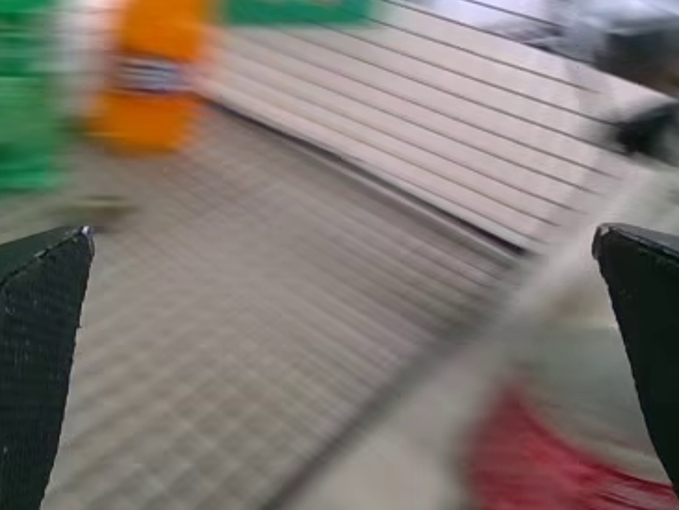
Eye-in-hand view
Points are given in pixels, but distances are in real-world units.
distance between the spot at (182, 88) and the spot at (579, 460): 305 millimeters
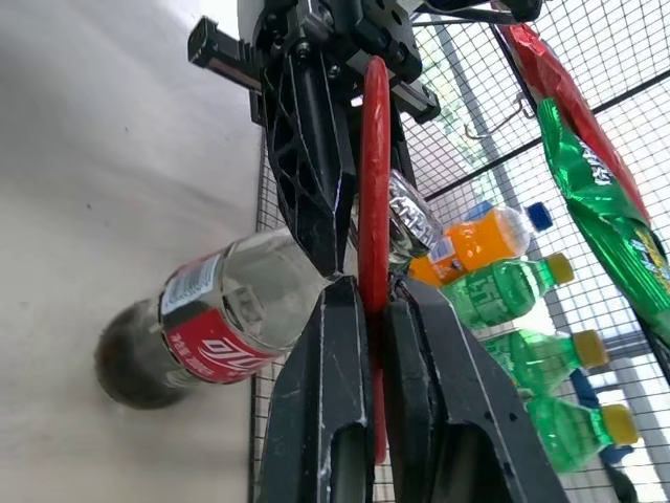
distance between the spot at (179, 249) and the spot at (247, 459): 136 millimeters
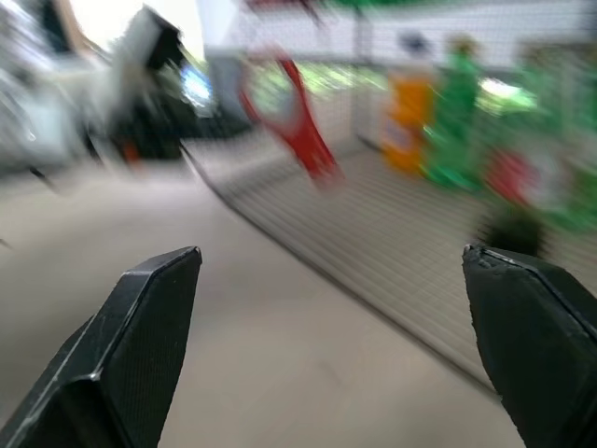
distance between the spot at (472, 108) and the spot at (562, 344): 382 millimeters
